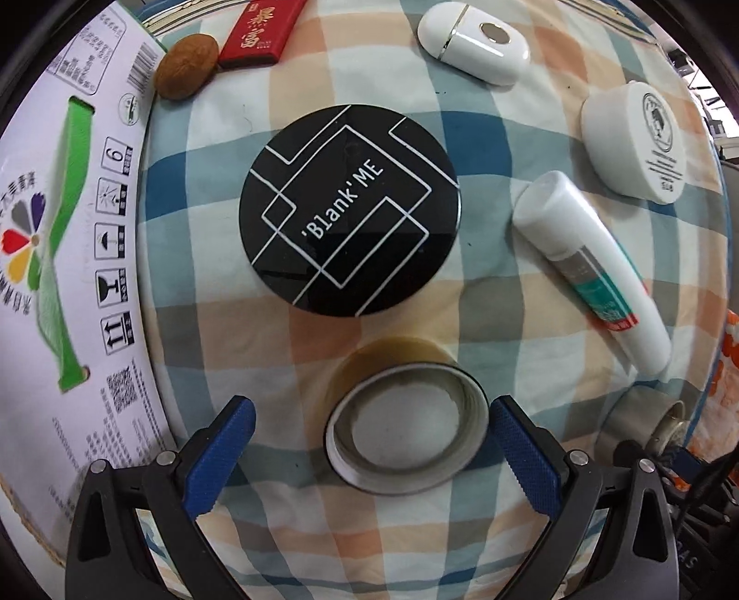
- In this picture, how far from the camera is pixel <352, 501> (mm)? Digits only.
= 120
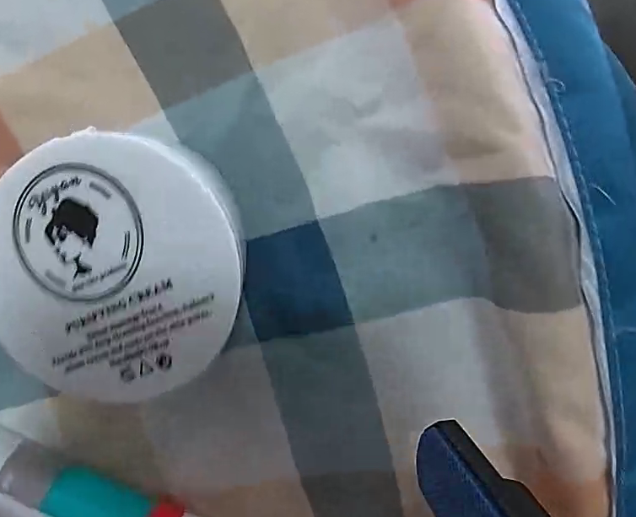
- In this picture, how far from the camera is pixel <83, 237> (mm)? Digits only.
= 108
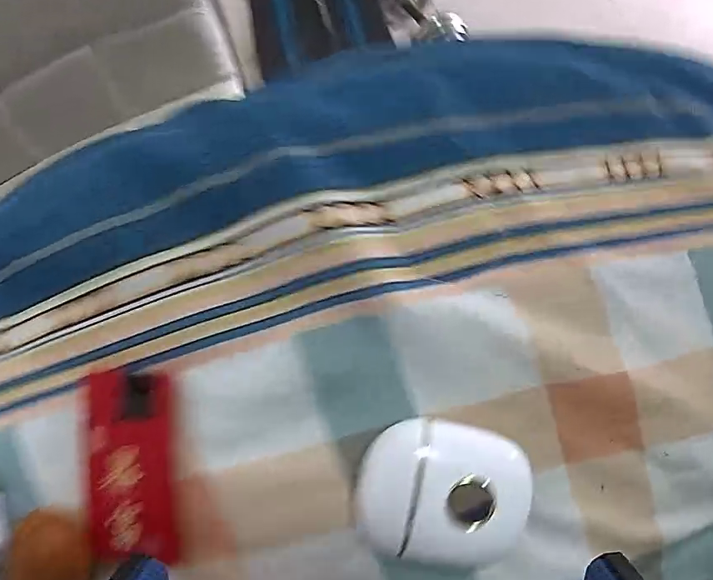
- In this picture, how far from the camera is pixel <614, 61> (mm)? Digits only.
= 187
